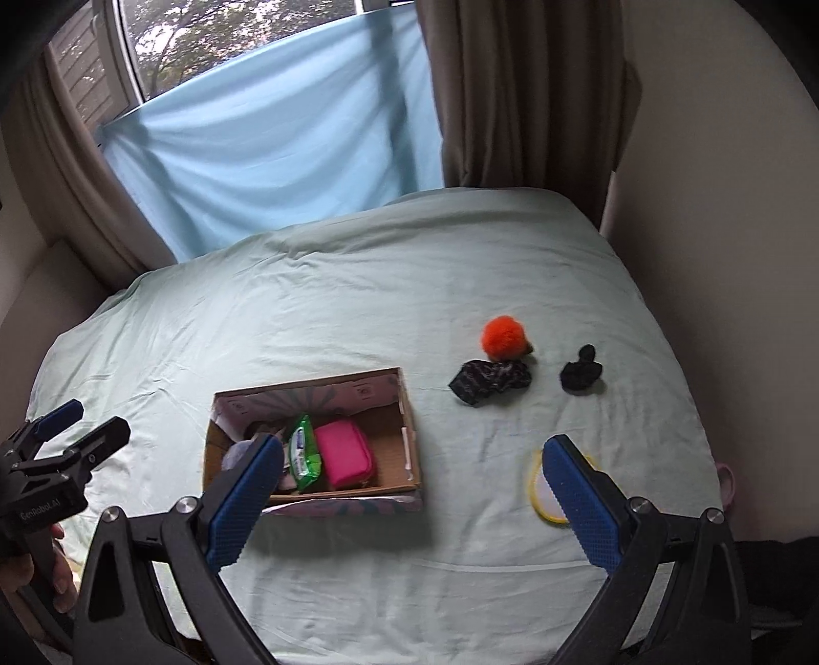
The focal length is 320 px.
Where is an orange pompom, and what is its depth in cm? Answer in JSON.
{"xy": [504, 340], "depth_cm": 46.6}
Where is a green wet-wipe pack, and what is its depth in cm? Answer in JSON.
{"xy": [305, 460], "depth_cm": 42.3}
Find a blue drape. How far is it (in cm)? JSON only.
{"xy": [320, 123], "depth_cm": 78.8}
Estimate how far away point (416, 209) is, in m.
0.738
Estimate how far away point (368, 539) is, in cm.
38.7
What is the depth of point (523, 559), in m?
0.336
